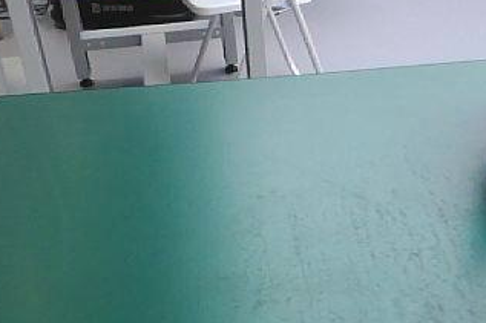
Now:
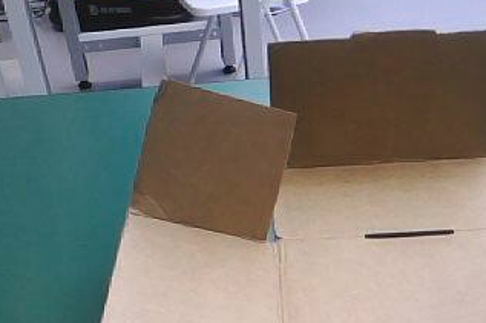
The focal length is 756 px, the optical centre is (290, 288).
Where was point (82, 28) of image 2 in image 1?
[84, 26]
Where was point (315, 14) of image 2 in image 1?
[316, 14]
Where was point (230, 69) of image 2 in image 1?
[232, 68]
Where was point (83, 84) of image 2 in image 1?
[85, 82]
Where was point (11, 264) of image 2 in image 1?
[14, 262]
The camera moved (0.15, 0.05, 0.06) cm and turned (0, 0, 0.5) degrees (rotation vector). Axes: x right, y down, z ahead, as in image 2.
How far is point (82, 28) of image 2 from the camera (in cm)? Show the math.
Match in image 1: (84, 26)
Lens distortion: small
With the camera's turn undone = (84, 26) rotated by (0, 0, -0.5) degrees = (82, 28)
Parallax in x = 82 - 82 = 0 px, too small to triangulate
Depth by eye ≈ 289.1 cm
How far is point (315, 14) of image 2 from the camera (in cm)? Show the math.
Match in image 1: (316, 14)
Lens distortion: small
With the camera's turn undone = (316, 14) rotated by (0, 0, -0.5) degrees = (314, 14)
Parallax in x = 314 - 315 = -1 px, too small to triangulate
Depth by eye ≈ 305.4 cm
